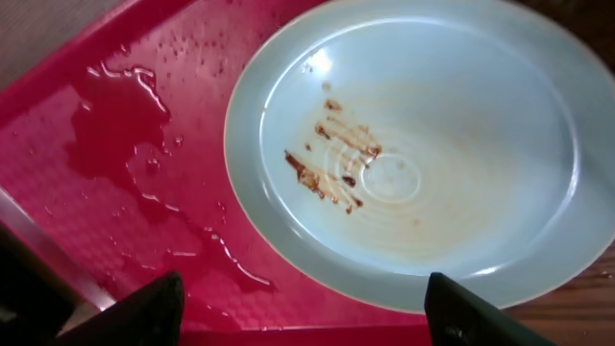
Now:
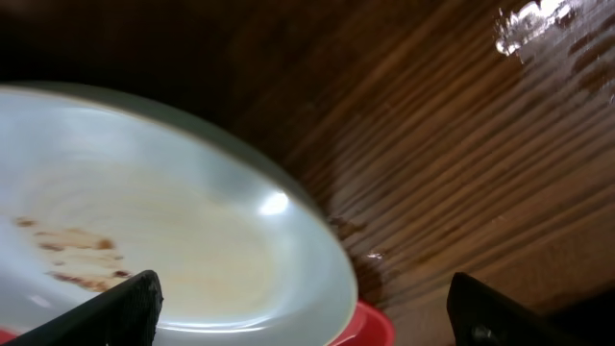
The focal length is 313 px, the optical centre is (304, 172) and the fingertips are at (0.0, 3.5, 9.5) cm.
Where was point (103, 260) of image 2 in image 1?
[351, 163]
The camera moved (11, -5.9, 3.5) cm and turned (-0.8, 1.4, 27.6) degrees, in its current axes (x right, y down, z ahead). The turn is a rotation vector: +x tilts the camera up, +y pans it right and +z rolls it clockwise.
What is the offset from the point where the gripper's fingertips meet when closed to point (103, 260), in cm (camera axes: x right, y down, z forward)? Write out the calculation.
In image 1: (351, 163)
Lens distortion: small
With the camera's turn undone = (351, 163) rotated by (0.8, -1.4, -27.6) degrees = (333, 140)
Parallax in x = 333 - 103 = 230 px
Pixels from centre = 333 - 304 = 29 px
Depth = (focal length × move right - pixels from centre × move ahead) / parallax = (313 × 11 - 29 × 3.5) / 230 = (3443 - 101.5) / 230 = 3341.5 / 230 = 14.5 cm
Right of the camera ≈ -9.4 cm
Down from the camera ≈ 4.2 cm
Offset = (right, down, depth) - fingertips = (-9.4, 4.2, 14.5) - (0.0, 3.5, 9.5) = (-9.4, 0.7, 5.0) cm
If I closed now, would that point be between the fingertips? no
